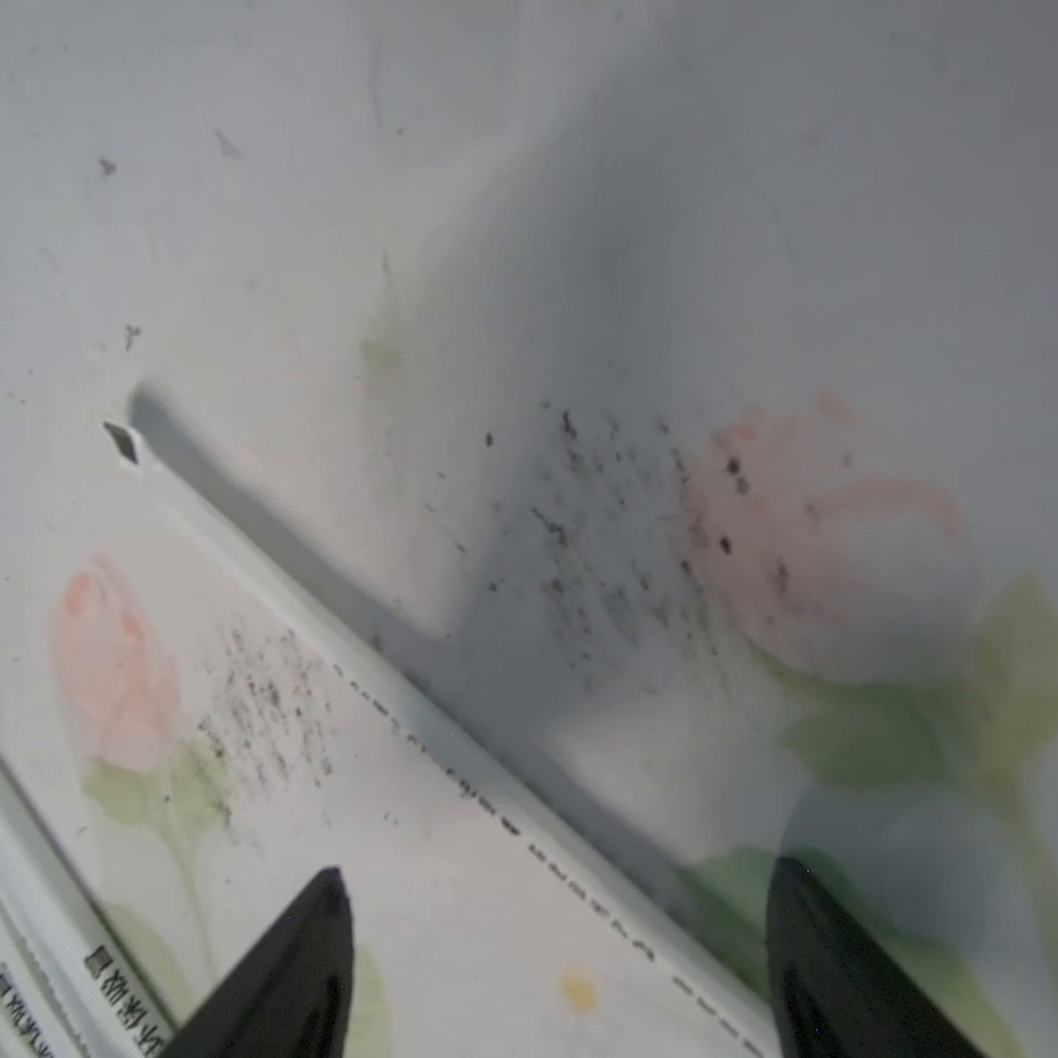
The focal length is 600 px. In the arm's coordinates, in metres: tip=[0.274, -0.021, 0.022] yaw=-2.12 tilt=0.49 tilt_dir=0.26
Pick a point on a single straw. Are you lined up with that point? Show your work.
Single straw: at (421, 724)
Going straight down, the gripper lands at: (570, 838)
Offset right in the picture ~ -0.031 m
Offset up in the picture ~ 0.015 m
Picture right, in the arm's axes = (cos(yaw), sin(yaw)) = (cos(-2.12), sin(-2.12)) = (-0.522, -0.853)
Picture up, in the arm's axes = (-sin(yaw), cos(yaw)) = (0.853, -0.522)
Move = offset right * picture right + offset up * picture up = -0.031 * (-0.522, -0.853) + 0.015 * (0.853, -0.522) = (0.029, 0.019) m
New position = tip + move = (0.274, -0.021) + (0.029, 0.019) = (0.303, -0.002) m
Distance to move = sqrt(0.029**2 + 0.019**2) = 0.035 m
Lined up (within 0.02 m)? 0.035 >= 0.02, so no
